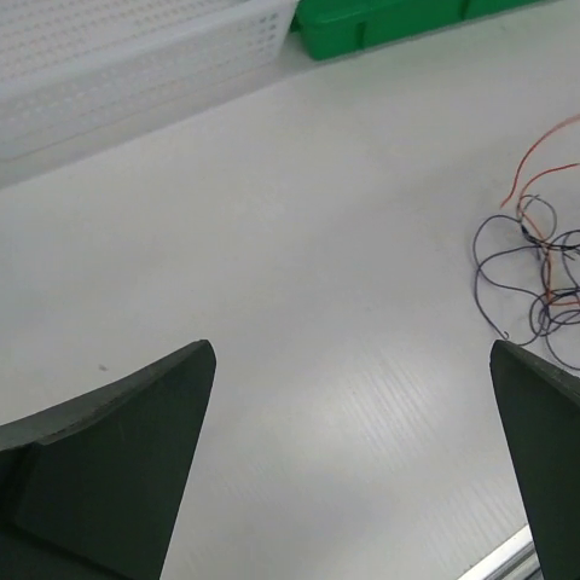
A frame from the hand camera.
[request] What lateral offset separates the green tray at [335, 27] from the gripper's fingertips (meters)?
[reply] Left 0.018 m.
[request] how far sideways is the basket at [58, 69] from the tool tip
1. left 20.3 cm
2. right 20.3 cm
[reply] 1.
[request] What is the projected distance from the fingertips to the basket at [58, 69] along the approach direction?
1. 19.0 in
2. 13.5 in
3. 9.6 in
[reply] 3.
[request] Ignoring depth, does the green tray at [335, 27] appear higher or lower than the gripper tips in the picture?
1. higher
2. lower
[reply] 1.
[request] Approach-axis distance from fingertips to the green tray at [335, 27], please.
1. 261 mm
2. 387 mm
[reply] 2.
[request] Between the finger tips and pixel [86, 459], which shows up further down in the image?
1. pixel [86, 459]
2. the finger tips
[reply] 1.
